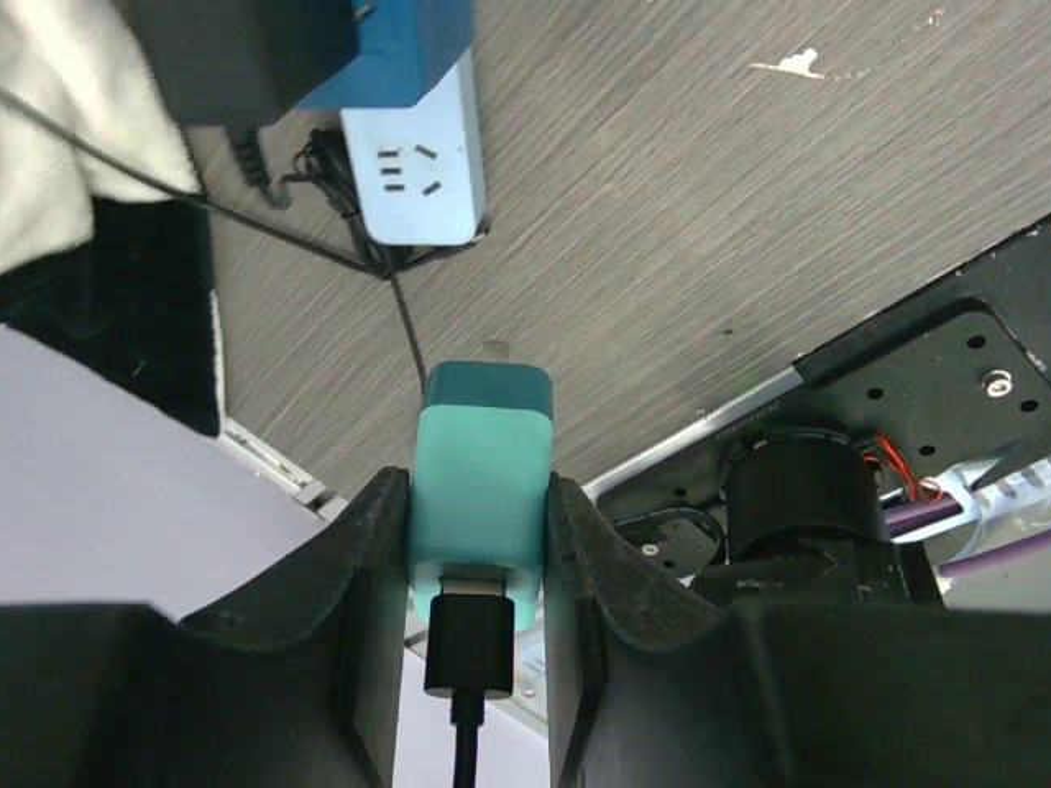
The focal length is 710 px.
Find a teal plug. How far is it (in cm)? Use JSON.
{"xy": [475, 534], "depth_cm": 12.7}
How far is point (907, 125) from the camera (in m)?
0.234
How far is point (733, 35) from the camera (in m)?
0.229
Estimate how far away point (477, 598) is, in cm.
12.4
